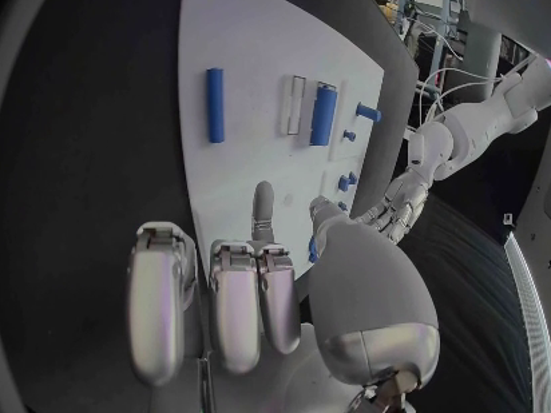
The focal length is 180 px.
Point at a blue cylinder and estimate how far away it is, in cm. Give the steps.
Location: (215, 76)
Endpoints: (215, 68), (215, 142)
Size in the image = 142 − 68 = 74 px
Actual size ≈ 5.1 cm
Distance = focal length × actual size / size in the image = 180 × 5.1 / 74 = 12.4 cm
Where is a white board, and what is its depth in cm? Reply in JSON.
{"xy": [260, 42], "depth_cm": 14.0}
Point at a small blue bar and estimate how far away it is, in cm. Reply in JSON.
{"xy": [363, 110], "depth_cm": 28.3}
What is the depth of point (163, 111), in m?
0.11
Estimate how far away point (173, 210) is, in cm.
14.7
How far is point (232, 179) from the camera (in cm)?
18.4
